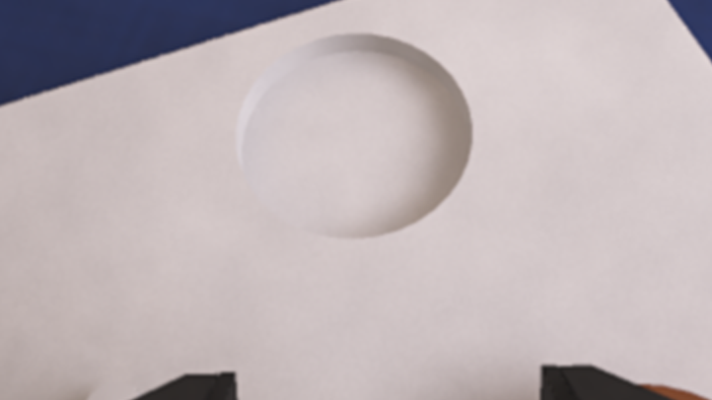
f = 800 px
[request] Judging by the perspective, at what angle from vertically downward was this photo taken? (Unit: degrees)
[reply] 25
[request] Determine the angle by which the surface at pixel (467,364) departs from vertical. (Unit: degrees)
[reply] 90
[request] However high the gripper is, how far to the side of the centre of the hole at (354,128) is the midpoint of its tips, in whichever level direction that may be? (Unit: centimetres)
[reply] 7
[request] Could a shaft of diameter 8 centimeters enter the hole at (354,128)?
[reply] nope
